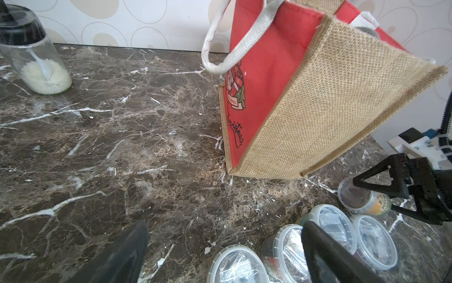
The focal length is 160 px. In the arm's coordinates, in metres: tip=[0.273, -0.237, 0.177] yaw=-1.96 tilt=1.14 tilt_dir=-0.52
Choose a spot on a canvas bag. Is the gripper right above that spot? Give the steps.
Canvas bag: pixel (317, 81)
Spot straight below the gripper: (191, 253)
Gap right in the picture: about 0.091 m
Gap up in the picture: about 0.128 m
Picture right, in the arm's axes = (cos(yaw), sin(yaw)) = (cos(-1.96), sin(-1.96)) = (-0.379, -0.925)
Picture up, in the arm's axes = (-sin(yaw), cos(yaw)) = (0.925, -0.379)
Move = gap right * picture right + gap up * picture up = 0.091 * (-0.379, -0.925) + 0.128 * (0.925, -0.379) = (0.084, -0.133) m
Target = tip + move = (0.273, -0.237) + (0.084, -0.133) = (0.357, -0.370) m
Distance to move = sqrt(0.084^2 + (-0.133)^2) = 0.157 m
Lined up (within 0.02 m)? 0.157 >= 0.02, so no
